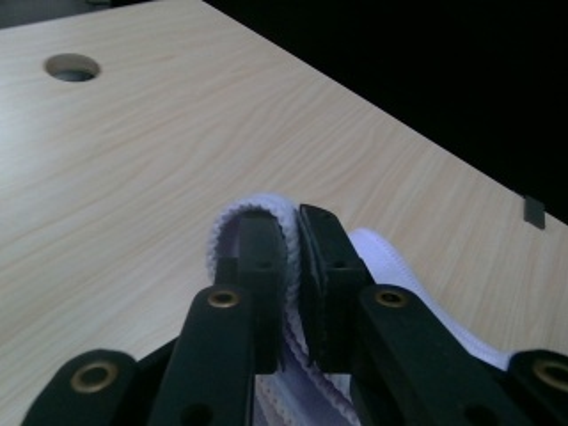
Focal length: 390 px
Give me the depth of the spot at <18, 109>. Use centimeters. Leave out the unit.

29.4

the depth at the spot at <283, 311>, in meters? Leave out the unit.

0.086

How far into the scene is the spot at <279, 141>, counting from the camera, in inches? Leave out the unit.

14.8

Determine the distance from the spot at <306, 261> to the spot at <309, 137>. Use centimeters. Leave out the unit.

31.5

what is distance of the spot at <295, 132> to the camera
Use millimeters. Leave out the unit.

394

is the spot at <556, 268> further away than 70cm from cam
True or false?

false

